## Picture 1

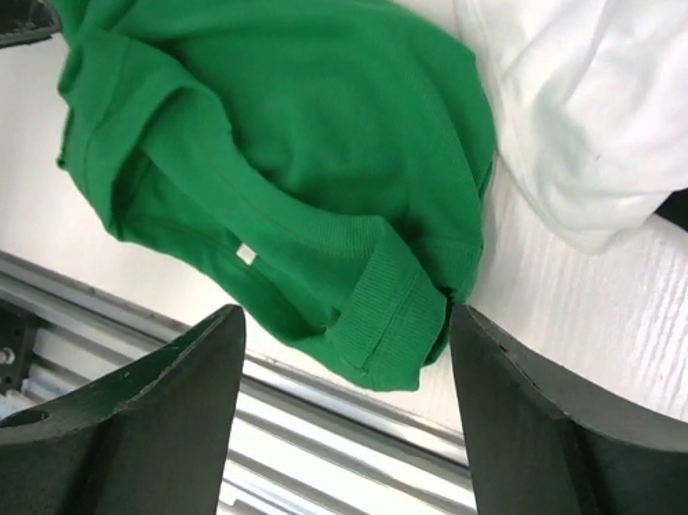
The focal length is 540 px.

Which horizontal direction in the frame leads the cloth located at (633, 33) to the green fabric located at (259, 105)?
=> left
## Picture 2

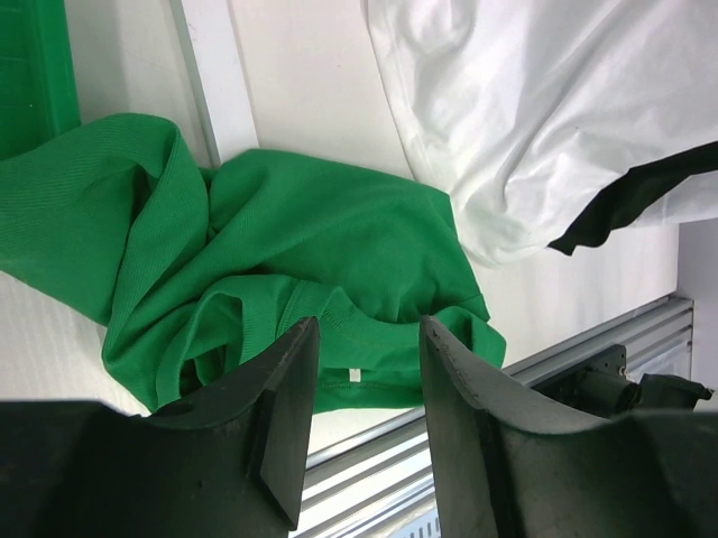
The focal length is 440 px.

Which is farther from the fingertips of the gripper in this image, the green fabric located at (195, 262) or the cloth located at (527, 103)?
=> the cloth
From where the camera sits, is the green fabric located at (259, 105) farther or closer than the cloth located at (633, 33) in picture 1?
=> farther
